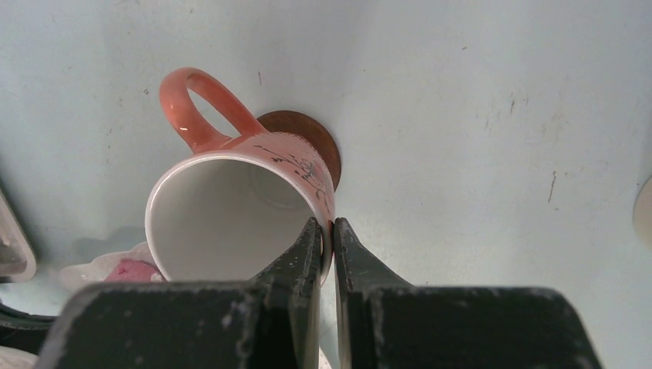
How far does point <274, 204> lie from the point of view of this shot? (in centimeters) Point <274, 204> lies at roughly 22.0 centimeters from the camera.
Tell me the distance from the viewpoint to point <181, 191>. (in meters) Point <181, 191> sits 0.154 meters from the camera.
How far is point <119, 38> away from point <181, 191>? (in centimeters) The straight-line distance between point <119, 38> and point <181, 191> is 20.2 centimeters.
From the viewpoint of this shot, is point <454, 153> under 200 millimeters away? No.
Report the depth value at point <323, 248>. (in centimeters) Point <323, 248> is at a depth of 10.5 centimeters.
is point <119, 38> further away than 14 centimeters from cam Yes.
